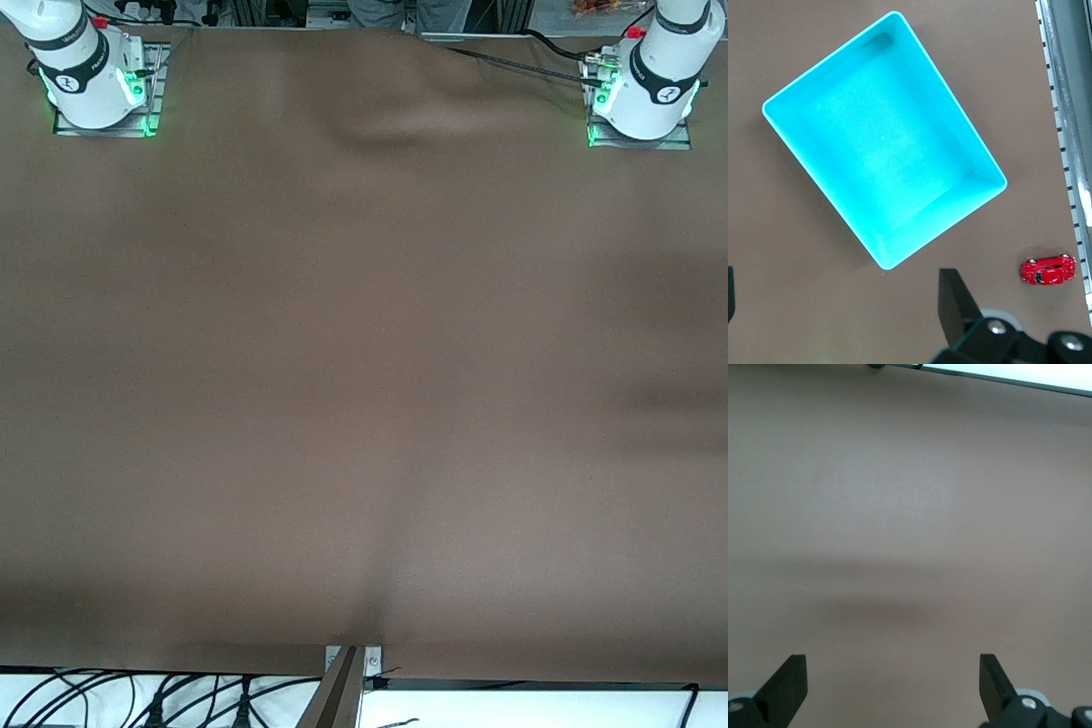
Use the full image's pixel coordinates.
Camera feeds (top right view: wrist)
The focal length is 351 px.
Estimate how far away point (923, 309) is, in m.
0.685
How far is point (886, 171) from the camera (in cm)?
62.7
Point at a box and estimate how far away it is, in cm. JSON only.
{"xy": [883, 165], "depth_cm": 62.5}
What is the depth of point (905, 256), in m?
0.551
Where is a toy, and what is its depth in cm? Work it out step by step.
Location: (1047, 269)
Opposite edges: (1021, 275), (1075, 267)
Size in the image = √((1075 − 1021)² + (275 − 267)²) = 55 px
True size ≈ 10.5 cm
Distance from the camera = focal length × true size / size in the image = 351 × 10.5 / 55 = 67.0 cm
